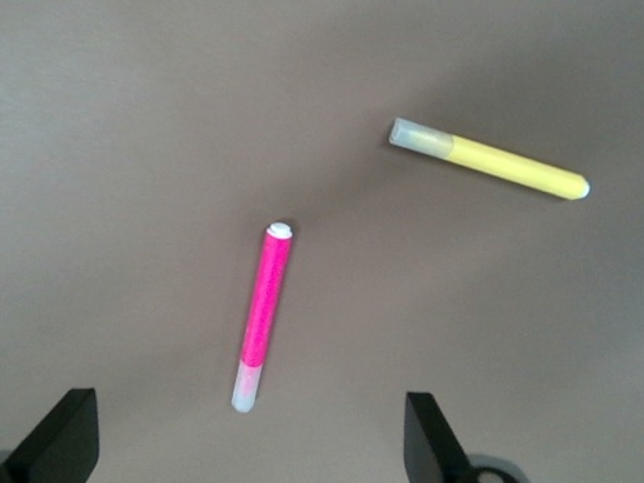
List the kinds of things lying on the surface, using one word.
Markers
I'd like to know the distance between the yellow pen at (488, 162) and the point at (304, 142).
11.2 cm
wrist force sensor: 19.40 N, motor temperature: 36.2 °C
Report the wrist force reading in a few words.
19.40 N
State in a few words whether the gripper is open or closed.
It is open
Depth reading at the point at (152, 137)?
30.1 cm
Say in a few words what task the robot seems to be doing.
Picking up markers
Quick one: depth of the yellow pen at (488, 162)?
32.5 cm
